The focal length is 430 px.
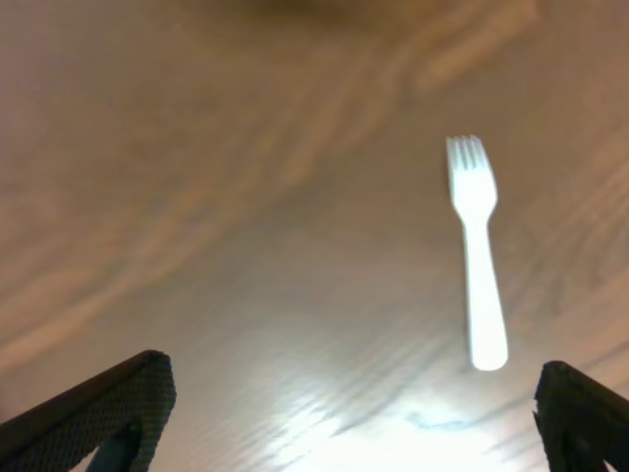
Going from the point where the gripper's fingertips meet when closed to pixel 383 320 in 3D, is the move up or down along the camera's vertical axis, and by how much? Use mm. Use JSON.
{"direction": "down", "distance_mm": 23}

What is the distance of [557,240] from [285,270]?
187 millimetres

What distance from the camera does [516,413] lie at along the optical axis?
29.1 centimetres

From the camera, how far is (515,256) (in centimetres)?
28.0

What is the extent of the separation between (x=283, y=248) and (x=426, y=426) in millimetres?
161

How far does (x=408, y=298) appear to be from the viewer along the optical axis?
287 millimetres

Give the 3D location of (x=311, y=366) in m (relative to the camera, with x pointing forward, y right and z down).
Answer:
(0.295, -0.002, 0.090)

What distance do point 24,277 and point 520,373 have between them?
345 mm

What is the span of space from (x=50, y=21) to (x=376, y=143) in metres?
0.220

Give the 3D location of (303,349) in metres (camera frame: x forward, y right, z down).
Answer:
(0.294, -0.007, 0.078)

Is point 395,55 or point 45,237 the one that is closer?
point 395,55

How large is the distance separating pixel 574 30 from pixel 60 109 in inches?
13.32

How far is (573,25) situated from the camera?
0.263 meters

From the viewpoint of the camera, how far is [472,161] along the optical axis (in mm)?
272

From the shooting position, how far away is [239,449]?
0.998 feet

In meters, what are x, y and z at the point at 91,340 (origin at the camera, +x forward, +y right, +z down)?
(0.301, -0.151, 0.071)

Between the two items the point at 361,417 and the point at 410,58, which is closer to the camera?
the point at 410,58

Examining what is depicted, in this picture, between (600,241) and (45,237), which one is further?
(45,237)

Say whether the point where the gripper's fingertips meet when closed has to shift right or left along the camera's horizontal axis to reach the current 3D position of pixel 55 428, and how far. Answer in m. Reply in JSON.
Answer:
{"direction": "left", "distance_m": 0.048}

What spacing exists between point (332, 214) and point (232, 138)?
0.082 meters

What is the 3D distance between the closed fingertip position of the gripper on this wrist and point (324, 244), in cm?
19.4

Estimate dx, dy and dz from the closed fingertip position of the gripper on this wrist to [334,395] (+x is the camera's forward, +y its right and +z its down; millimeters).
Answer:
(202, 7, 77)

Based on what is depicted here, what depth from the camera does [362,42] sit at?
272 millimetres

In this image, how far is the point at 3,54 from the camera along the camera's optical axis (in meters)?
0.285

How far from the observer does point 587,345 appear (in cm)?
28.3
